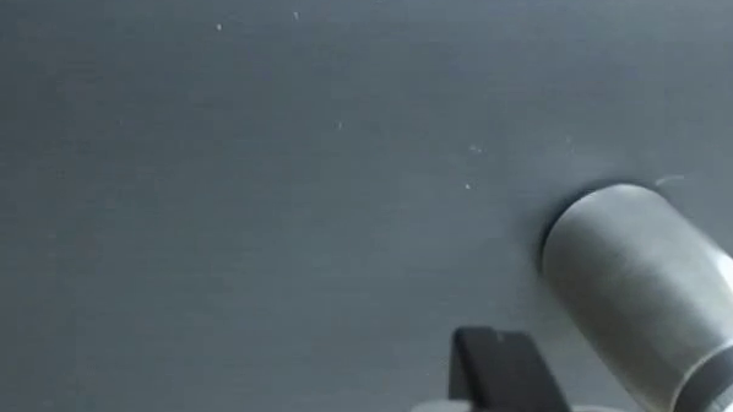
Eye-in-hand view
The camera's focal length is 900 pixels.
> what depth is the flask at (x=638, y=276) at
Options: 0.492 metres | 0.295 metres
0.492 metres
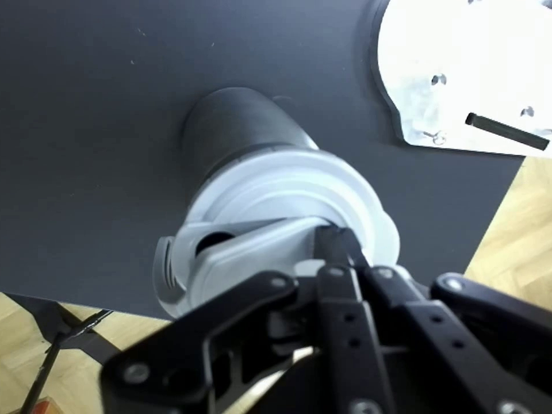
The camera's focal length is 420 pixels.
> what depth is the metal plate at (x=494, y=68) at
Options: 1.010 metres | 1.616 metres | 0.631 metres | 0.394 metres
0.394 metres
